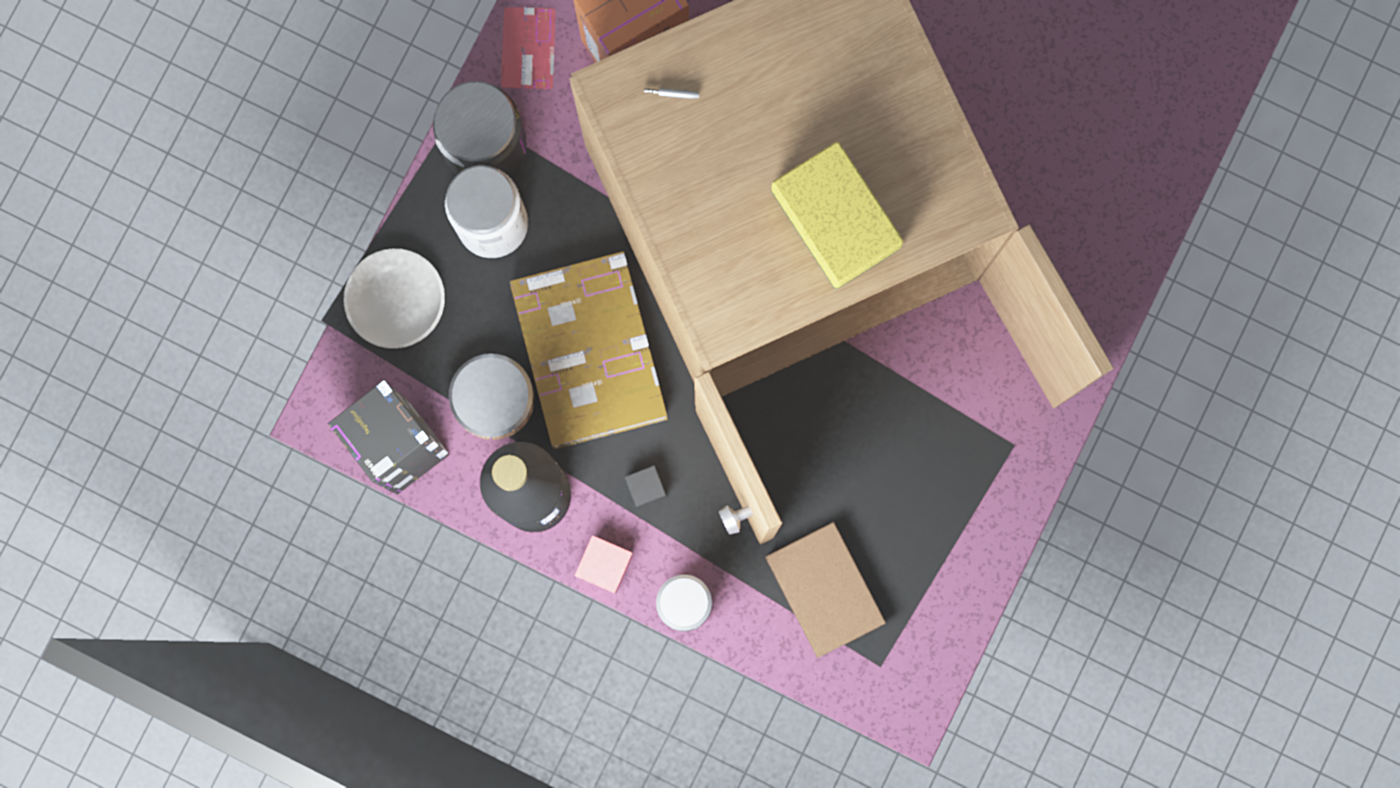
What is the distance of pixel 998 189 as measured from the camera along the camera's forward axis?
206.4cm

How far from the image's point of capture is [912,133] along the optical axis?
207.0cm

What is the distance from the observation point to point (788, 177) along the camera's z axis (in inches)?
80.03

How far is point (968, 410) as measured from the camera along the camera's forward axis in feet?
7.629

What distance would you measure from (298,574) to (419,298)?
28.50 inches

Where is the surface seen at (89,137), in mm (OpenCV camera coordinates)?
(-809, -340, 3001)

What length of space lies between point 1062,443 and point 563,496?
52.1 cm

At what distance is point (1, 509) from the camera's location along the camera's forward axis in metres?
2.946

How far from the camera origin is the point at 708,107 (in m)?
2.074

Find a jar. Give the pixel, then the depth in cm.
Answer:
(479,128), 225.4 cm

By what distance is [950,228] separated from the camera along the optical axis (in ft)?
6.760

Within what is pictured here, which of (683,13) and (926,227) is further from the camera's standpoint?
(683,13)

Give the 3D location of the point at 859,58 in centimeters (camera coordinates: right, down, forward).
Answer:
(14.6, -30.8, 207.8)

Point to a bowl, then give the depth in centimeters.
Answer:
(394, 298), 233.5 centimeters

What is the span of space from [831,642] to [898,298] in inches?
14.18

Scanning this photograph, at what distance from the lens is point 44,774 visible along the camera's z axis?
290.7 cm

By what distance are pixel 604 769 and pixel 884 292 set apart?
0.878m

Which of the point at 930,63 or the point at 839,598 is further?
the point at 839,598

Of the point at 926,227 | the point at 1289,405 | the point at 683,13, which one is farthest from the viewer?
the point at 1289,405
